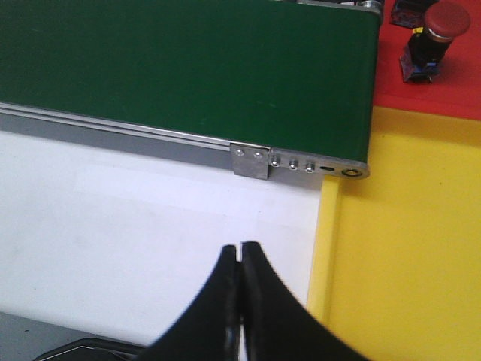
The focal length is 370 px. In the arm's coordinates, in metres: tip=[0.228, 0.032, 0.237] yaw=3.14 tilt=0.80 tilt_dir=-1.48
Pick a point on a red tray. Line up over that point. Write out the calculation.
Red tray: pixel (462, 86)
Going straight down, the gripper lands at: (271, 316)
Offset right in the image ~ 0.206 m
Offset up in the image ~ 0.209 m
Image right, in the arm's axes = (cos(yaw), sin(yaw)) = (cos(3.14), sin(3.14)) = (-1.000, 0.002)
Image up, in the arm's axes = (-sin(yaw), cos(yaw)) = (-0.002, -1.000)
Move = offset right * image right + offset up * image up = 0.206 * (-1.000, 0.002) + 0.209 * (-0.002, -1.000) = (-0.206, -0.209) m
Target = tip + move = (0.228, 0.032) + (-0.206, -0.209) = (0.022, -0.177) m
Length of the move = sqrt((-0.206)**2 + (-0.209)**2) = 0.293 m
Lined up already (within 0.02 m)? 0.293 >= 0.02, so no
